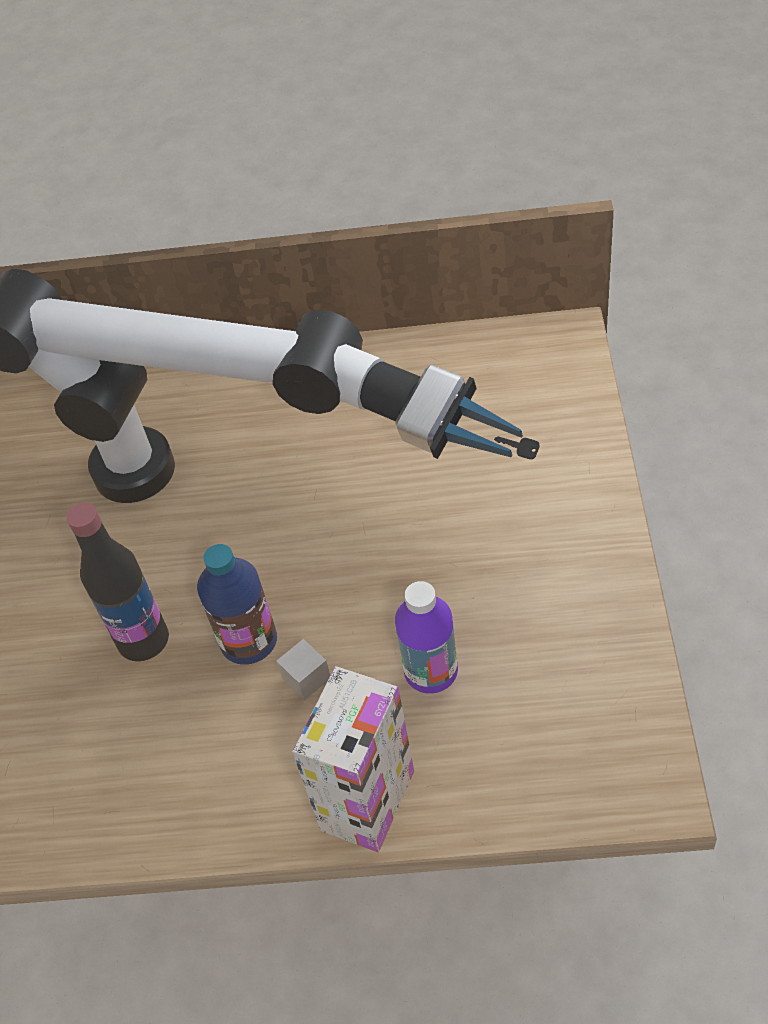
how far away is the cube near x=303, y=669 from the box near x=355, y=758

0.23 m.

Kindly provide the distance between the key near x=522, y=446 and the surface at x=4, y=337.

0.57 m.

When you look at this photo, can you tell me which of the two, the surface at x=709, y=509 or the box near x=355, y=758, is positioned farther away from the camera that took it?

The surface at x=709, y=509.

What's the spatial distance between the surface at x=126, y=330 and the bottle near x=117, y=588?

0.29 m.

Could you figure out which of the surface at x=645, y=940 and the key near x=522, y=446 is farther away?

The surface at x=645, y=940.

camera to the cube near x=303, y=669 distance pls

1.28 m.

